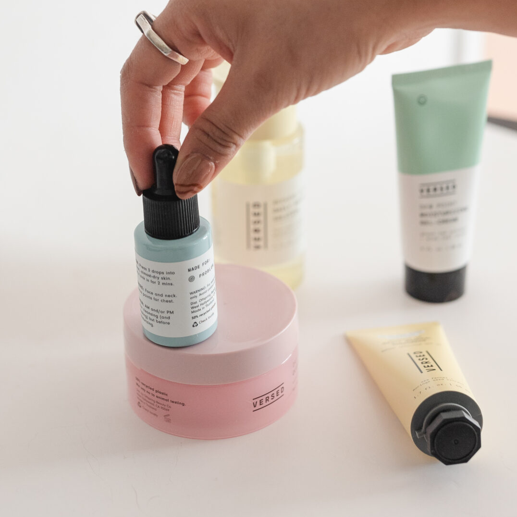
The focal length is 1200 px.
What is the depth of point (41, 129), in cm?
79.9
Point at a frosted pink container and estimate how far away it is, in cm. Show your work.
Location: (219, 363)
Edge pixels: (139, 416), (297, 311)
Size in pixels = √((297 - 139)² + (416 - 311)²) = 190 px
True size ≈ 9.0 cm
Depth = focal length · true size / size in pixels = 1200 · 9.0 / 190 = 56.8 cm
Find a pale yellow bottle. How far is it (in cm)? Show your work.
Location: (262, 199)
Edge pixels: (228, 64), (262, 268)
Size in pixels = √((262 - 228)² + (268 - 64)²) = 207 px
True size ≈ 11.8 cm
Depth = focal length · true size / size in pixels = 1200 · 11.8 / 207 = 68.4 cm
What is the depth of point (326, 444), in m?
0.565
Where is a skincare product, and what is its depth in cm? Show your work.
Location: (439, 173)
Edge pixels: (432, 301), (444, 67)
Size in pixels = √((444 - 432)² + (301 - 67)²) = 234 px
True size ≈ 12.9 cm
Depth = focal length · true size / size in pixels = 1200 · 12.9 / 234 = 66.2 cm
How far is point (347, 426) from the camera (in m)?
0.578
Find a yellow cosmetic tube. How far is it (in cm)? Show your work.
Location: (424, 387)
Edge pixels: (382, 328), (471, 456)
Size in pixels = √((471 - 382)² + (456 - 328)²) = 156 px
True size ≈ 7.5 cm
Depth = focal length · true size / size in pixels = 1200 · 7.5 / 156 = 57.7 cm
